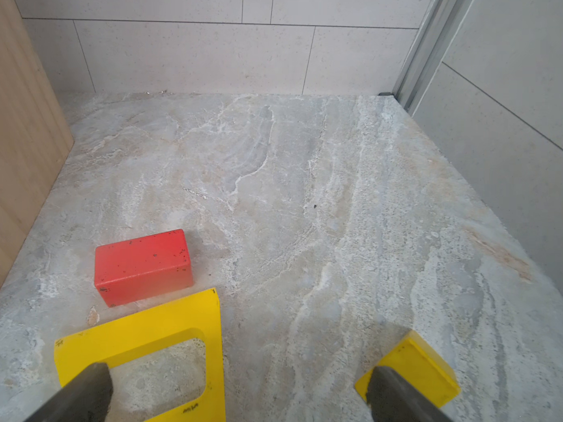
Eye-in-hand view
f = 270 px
<question>How far does point (312, 250) lie from the point of view of this shot?</question>
<answer>0.230 meters or so.</answer>
<question>How far does point (561, 266) lie from the point of view of this shot?</question>
<answer>0.278 meters or so.</answer>
<question>How far does point (287, 322) lie from the point of view of this shot?</question>
<answer>0.186 meters or so.</answer>
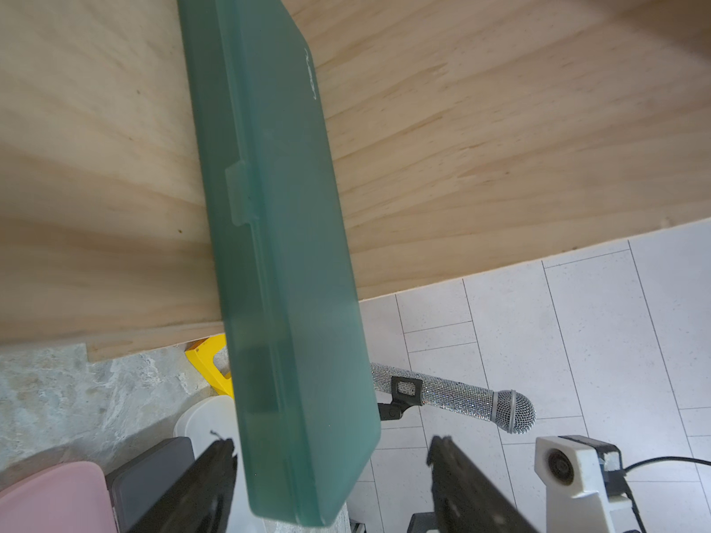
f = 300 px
<question>How far does point (618, 200) lie from the point of view of this shot?</question>
<answer>0.114 meters or so.</answer>
<question>How far does point (318, 258) lie from the point of view of this shot?</question>
<answer>0.118 meters or so.</answer>
<question>How far does point (213, 194) lie from the point of view of this shot?</question>
<answer>0.093 meters or so.</answer>
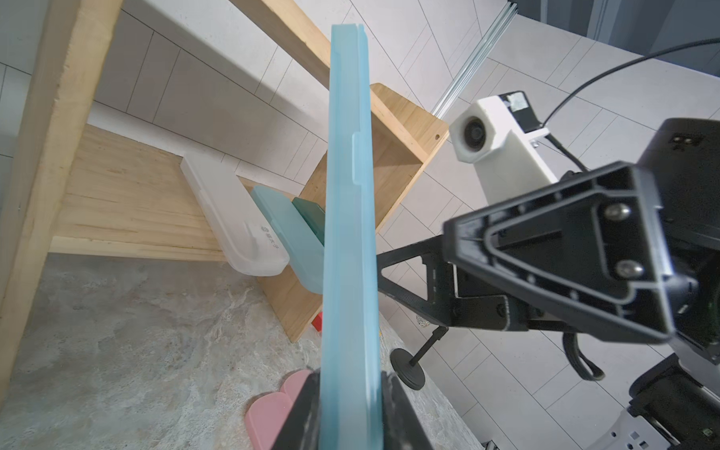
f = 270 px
<question>How far does point (483, 180) lie from the point of view of this shot?</question>
<answer>0.204 meters or so.</answer>
<question>How far does point (628, 231) lie from the point of view of this shot?</question>
<answer>0.107 meters or so.</answer>
<question>How far does point (634, 322) lie from the point of view of this shot?</question>
<answer>0.099 meters or so.</answer>
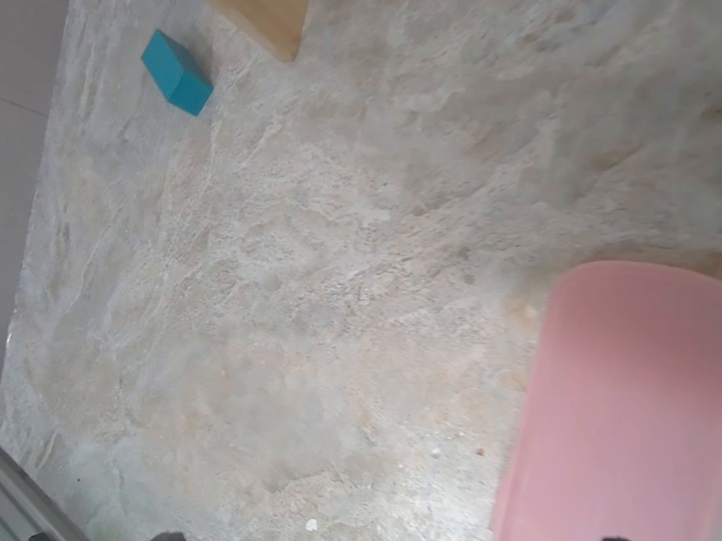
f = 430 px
<question>How far does point (379, 115) lie from the point of view of this shot?</question>
<answer>0.262 meters or so.</answer>
<question>How far does point (615, 4) lie from the point of view of this shot?</question>
<answer>0.199 meters or so.</answer>
<question>How far does point (392, 336) lie from the point of view of this shot?</question>
<answer>0.241 meters or so.</answer>
